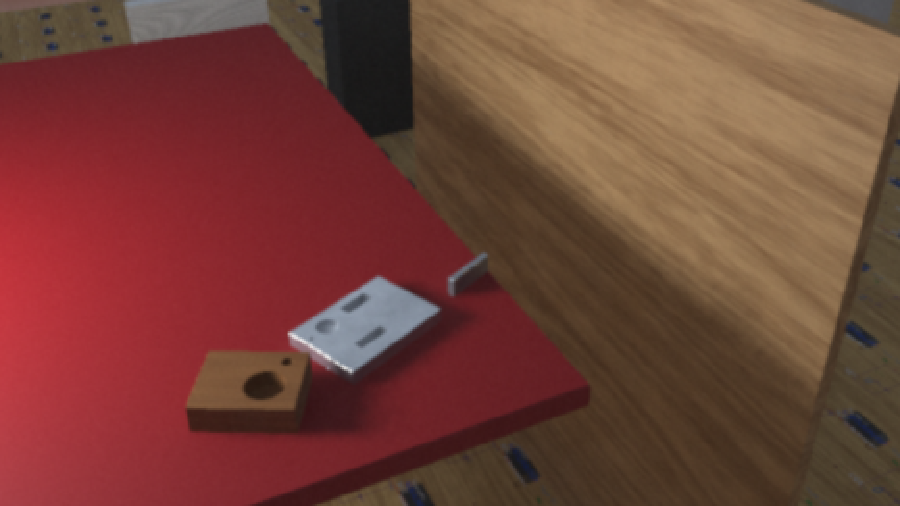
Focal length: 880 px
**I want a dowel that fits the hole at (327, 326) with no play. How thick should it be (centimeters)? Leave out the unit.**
2.5

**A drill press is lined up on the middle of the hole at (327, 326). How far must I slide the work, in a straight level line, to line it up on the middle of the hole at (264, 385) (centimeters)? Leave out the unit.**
11.8

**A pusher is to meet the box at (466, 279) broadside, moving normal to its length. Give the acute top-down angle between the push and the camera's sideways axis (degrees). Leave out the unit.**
39

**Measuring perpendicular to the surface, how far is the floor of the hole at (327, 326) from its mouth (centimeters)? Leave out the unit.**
0.7

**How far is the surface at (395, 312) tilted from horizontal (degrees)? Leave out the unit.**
0

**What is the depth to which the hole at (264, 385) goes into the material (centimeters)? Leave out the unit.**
1.8

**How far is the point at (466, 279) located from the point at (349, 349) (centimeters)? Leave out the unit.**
17.9

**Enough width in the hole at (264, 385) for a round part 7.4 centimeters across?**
Nope

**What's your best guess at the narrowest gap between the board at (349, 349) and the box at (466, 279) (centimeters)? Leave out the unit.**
4.2

